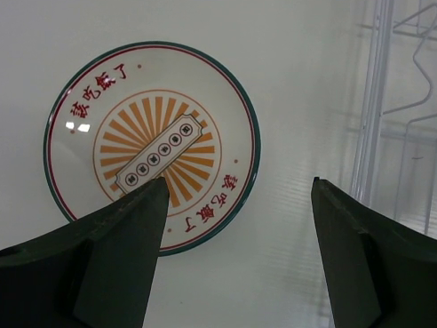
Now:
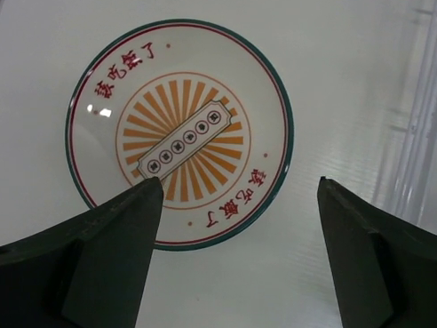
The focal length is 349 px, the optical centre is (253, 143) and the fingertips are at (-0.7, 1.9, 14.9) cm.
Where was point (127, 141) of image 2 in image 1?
[104, 157]
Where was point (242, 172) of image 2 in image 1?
[216, 178]
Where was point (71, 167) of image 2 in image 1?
[50, 184]
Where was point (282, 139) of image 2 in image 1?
[250, 145]
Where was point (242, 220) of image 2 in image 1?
[218, 223]
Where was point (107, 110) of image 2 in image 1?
[84, 128]
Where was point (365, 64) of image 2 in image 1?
[318, 74]
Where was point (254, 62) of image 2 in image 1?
[220, 77]
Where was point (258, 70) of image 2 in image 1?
[224, 85]
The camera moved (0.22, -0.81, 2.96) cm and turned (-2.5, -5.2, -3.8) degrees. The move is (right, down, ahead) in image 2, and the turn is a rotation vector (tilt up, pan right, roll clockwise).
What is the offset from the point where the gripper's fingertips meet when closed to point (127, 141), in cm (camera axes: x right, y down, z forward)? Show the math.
In image 1: (104, 157)
Lens distortion: small
Without the rotation = (104, 157) rotated by (2.5, 5.2, 3.8) degrees = (140, 133)
Parallax in x = 140 - 127 = 13 px
Pixels from centre = 140 - 253 = -113 px
Depth = (focal length × move right - pixels from centre × move ahead) / parallax = (349 × 0.22 - (-113) × 2.96) / 13 = (76.78 - (-334.48)) / 13 = 411.26 / 13 = 31.6 cm
Right of the camera = (x - centre x) × depth / focal length = (127 - 253) × 31.6 / 349 = -11.4 cm
Down from the camera = (y - centre y) × depth / focal length = (141 - 143) × 31.6 / 349 = -0.2 cm
From the fingertips = (right, down, depth) - fingertips = (-11.4, -0.2, 31.6) - (-0.7, 1.9, 14.9) = (-10.7, -2.1, 16.7) cm
Between the fingers? no
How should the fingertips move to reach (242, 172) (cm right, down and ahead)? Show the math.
In image 1: (216, 178)
Lens distortion: small
Without the rotation = (216, 178) rotated by (2.5, 5.2, 3.8) degrees = (246, 161)
Parallax in y = 161 - 172 = -11 px
Pixels from centre = 161 - 143 = 18 px
Depth = (focal length × move down - pixels from centre × move ahead) / parallax = (349 × (-0.81) - 18 × 2.96) / (-11) = (-282.69 - 53.28) / (-11) = -335.97 / (-11) = 30.5 cm
Right of the camera = (x - centre x) × depth / focal length = (242 - 253) × 30.5 / 349 = -1.0 cm
Down from the camera = (y - centre y) × depth / focal length = (172 - 143) × 30.5 / 349 = 2.5 cm
From the fingertips = (right, down, depth) - fingertips = (-1.0, 2.5, 30.5) - (-0.7, 1.9, 14.9) = (-0.3, 0.6, 15.6) cm
Between the fingers? no
